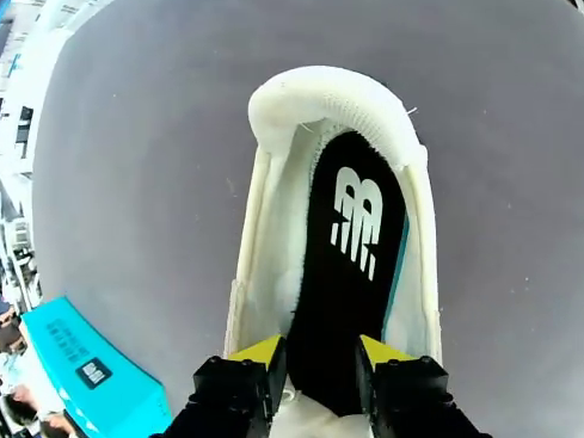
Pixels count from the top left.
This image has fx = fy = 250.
the point at (141,137) depth ... 23 cm
shallower of the point at (429,150) and the point at (271,66) ... the point at (429,150)
which nearer the point at (114,263) vs the point at (223,304) ... the point at (223,304)
the point at (130,325) camera depth ... 28 cm
the point at (151,149) observed depth ... 23 cm
